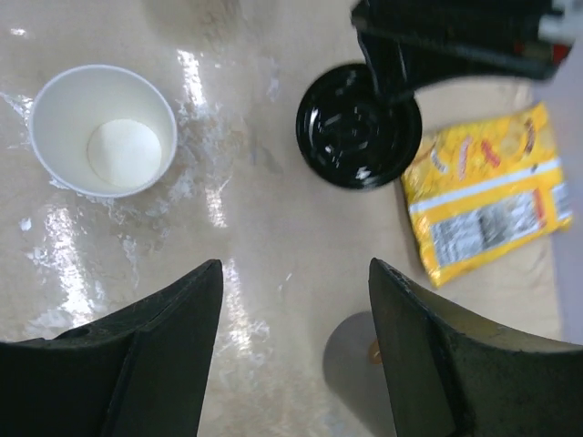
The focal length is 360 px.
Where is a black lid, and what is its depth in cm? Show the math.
Position in the image: (357, 141)
Endpoints: (305, 93), (407, 166)
Apparent size = sqrt((407 - 305)**2 + (166 - 93)**2) = 125 px
Real size ~ 8.9 cm
Distance = focal length * real size / apparent size = 360 * 8.9 / 125 = 25.6 cm
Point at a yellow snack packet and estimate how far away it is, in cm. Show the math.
Position in the image: (485, 186)
Endpoints: (467, 124), (503, 254)
Apparent size = sqrt((503 - 467)**2 + (254 - 124)**2) = 135 px
Real size ~ 15.8 cm
Distance = focal length * real size / apparent size = 360 * 15.8 / 135 = 42.1 cm
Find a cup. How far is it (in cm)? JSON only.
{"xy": [102, 125], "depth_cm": 31.4}
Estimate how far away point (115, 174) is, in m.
0.319
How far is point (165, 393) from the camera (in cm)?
8.5
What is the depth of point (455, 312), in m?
0.089
